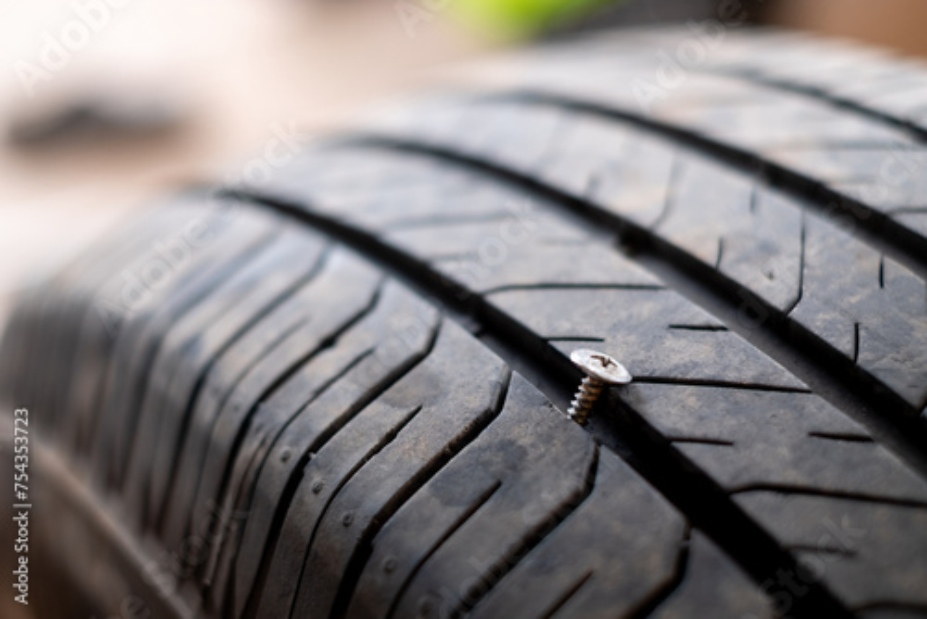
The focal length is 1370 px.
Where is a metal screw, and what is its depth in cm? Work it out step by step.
Pixel: (594, 380)
Opposite edges: (575, 421), (607, 354)
Span in the image = √((607 − 575)² + (421 − 354)²) = 74 px
Physical span ≈ 1.2 cm
Depth = focal length × physical span ÷ span in the image = 1370 × 1.2 ÷ 74 = 22.2 cm
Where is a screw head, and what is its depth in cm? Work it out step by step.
Pixel: (601, 367)
Opposite edges: (571, 353), (629, 380)
Span in the image = √((629 − 571)² + (380 − 353)²) = 64 px
Physical span ≈ 1.0 cm
Depth = focal length × physical span ÷ span in the image = 1370 × 1.0 ÷ 64 = 21.4 cm
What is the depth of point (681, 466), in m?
0.216
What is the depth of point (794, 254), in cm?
25.0
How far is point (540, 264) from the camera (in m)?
0.261
